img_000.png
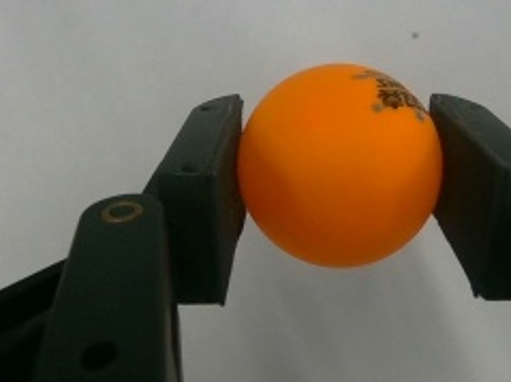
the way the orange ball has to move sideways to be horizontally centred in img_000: left.
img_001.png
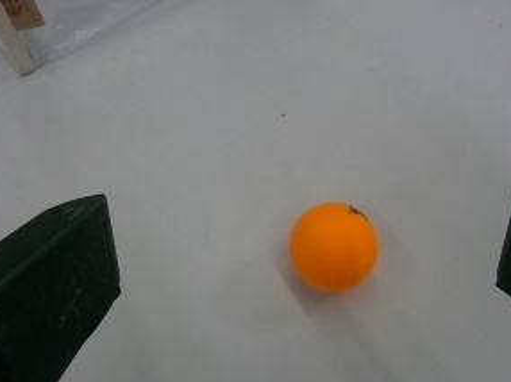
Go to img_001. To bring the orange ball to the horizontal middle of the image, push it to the left.
